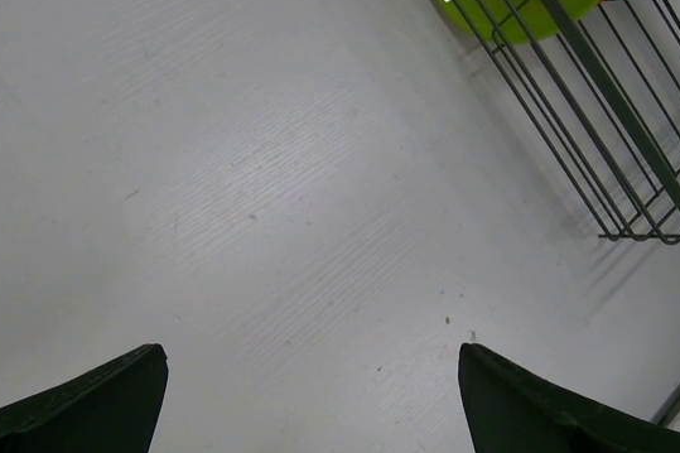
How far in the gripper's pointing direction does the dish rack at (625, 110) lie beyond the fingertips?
It's 21.8 centimetres.
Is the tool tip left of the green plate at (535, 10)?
yes
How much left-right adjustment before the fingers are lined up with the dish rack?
For the dish rack: 20.2 centimetres to the right.
